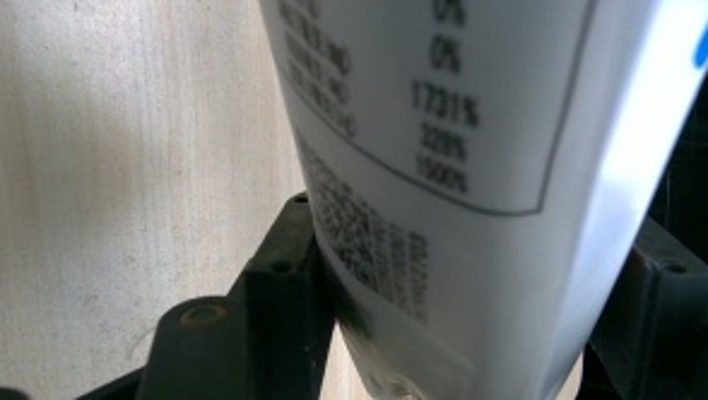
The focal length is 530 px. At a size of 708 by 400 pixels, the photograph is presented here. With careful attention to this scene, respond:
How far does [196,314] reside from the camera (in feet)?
0.234

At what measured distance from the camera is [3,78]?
13.7cm

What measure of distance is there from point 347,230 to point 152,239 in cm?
12.0

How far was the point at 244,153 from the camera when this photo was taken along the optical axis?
0.627 ft

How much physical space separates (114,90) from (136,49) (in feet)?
0.046

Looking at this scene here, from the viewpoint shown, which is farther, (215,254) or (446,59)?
(215,254)

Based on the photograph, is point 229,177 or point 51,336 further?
point 229,177

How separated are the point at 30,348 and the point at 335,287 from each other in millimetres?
107

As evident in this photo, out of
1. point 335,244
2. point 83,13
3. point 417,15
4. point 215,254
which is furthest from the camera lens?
point 215,254

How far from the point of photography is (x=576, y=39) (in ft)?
0.127

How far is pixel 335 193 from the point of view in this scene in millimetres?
65

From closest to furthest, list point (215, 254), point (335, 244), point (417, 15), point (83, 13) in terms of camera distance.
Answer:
point (417, 15) < point (335, 244) < point (83, 13) < point (215, 254)

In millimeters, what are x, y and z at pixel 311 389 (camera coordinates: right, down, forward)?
(-6, 28, 79)

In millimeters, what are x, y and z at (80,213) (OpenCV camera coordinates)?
(-75, 4, 153)

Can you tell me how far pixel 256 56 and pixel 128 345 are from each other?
104 millimetres

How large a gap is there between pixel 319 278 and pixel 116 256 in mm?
102

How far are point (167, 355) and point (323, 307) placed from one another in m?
0.028

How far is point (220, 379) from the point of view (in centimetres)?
5.9

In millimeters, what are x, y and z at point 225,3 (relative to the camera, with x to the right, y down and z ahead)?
(-43, -66, 180)

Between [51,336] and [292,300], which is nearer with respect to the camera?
[292,300]

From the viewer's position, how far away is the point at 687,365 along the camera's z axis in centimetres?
7.3

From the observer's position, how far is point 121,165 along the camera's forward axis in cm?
16.1

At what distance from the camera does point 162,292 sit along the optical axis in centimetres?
17.4
